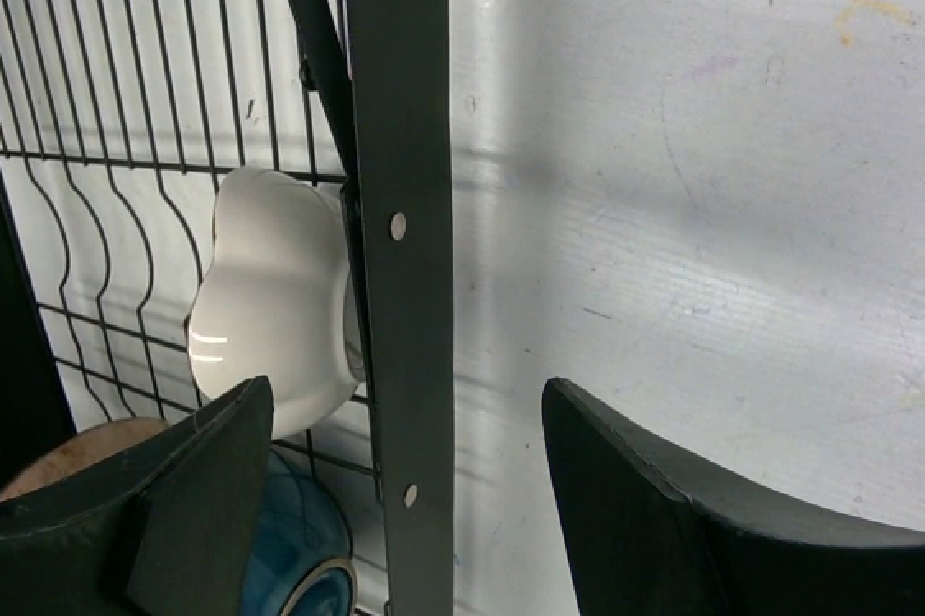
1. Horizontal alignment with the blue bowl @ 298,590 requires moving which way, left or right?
Left.
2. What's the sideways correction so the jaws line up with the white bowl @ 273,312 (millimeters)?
43mm to the left.
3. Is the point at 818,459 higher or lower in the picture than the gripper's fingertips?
Lower.
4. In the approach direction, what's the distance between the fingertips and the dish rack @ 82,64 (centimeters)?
20.7cm.
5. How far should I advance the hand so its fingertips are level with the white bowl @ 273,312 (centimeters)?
5.1cm.
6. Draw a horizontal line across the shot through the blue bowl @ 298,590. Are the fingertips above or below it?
Above.
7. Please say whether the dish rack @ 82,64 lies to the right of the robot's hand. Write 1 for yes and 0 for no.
0
